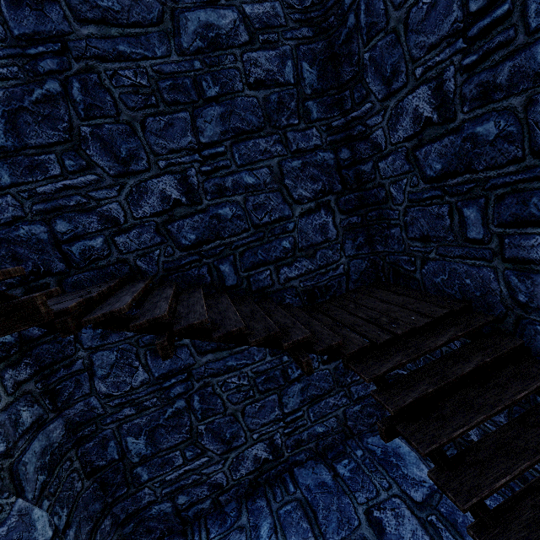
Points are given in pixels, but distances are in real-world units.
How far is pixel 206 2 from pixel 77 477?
7.34m

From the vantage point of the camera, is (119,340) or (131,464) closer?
(119,340)

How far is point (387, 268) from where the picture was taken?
16.8 feet

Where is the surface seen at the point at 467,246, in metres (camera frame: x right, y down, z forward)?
(2.56, -0.30, 3.50)

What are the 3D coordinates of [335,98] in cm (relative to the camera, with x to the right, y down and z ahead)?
(113, -297, 467)

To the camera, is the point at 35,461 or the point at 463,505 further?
the point at 35,461

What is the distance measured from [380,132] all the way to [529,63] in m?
1.95

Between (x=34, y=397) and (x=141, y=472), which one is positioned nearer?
(x=34, y=397)

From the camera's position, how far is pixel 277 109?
4.50 m

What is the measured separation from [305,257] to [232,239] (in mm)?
1376

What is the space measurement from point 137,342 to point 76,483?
2157 mm

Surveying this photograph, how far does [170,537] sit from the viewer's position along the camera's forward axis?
16.1ft

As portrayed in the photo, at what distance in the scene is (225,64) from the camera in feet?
13.8

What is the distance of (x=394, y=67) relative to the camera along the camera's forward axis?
366 centimetres

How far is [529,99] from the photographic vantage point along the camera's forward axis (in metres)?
2.48

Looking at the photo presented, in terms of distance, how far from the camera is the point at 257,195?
15.0 feet

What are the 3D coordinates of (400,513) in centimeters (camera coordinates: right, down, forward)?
(207, 386, 428)

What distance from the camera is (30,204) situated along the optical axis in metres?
3.73

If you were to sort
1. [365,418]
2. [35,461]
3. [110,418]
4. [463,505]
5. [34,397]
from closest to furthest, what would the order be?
[463,505] → [35,461] → [34,397] → [110,418] → [365,418]

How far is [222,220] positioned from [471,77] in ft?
11.7

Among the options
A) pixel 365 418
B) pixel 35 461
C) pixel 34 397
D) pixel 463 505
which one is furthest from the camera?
pixel 365 418

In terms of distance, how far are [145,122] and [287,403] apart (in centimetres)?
540

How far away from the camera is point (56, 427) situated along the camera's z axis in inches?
155
